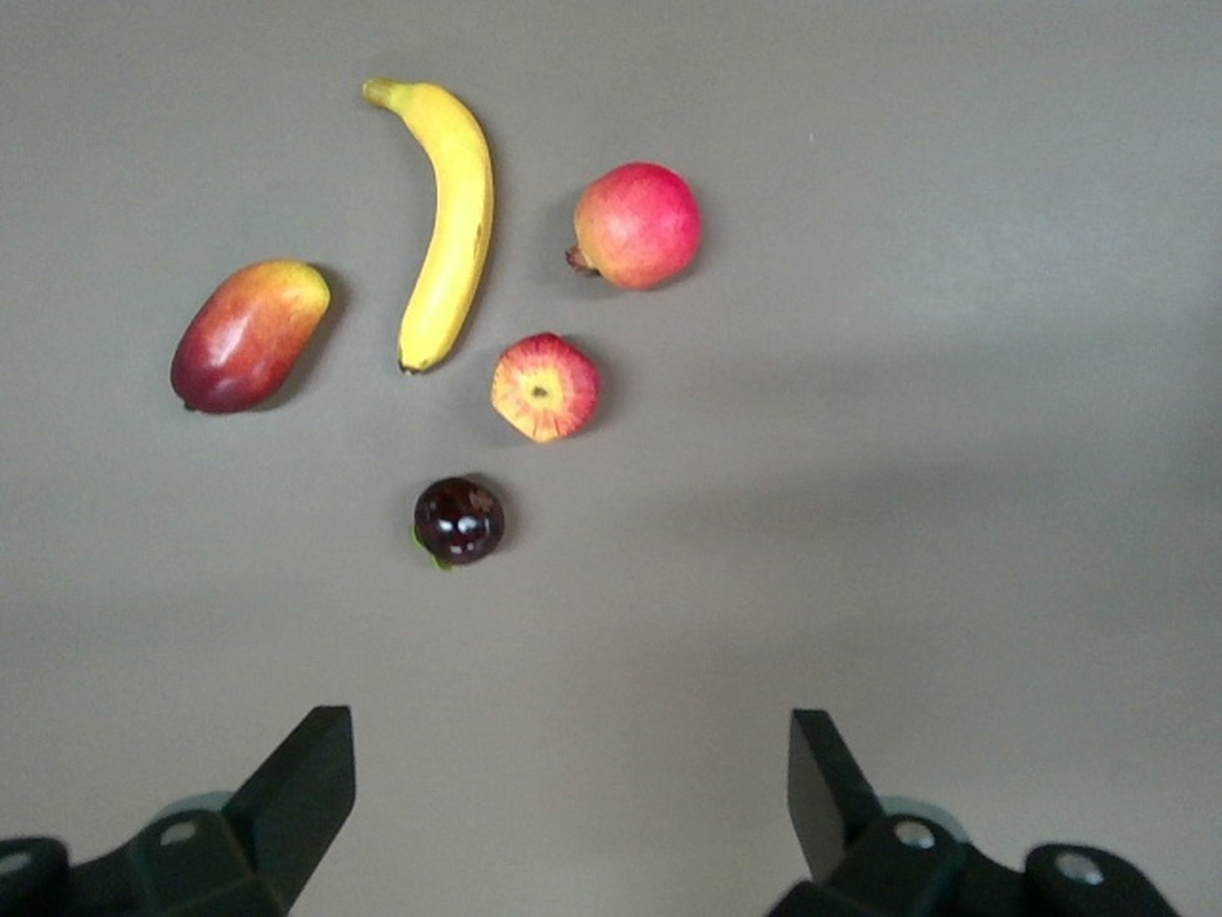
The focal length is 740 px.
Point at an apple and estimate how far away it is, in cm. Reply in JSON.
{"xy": [545, 386], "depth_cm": 45.7}
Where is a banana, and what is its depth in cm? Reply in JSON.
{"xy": [447, 220], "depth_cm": 46.8}
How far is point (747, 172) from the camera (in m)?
0.499
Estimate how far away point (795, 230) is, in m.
0.505
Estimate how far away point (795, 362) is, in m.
0.518
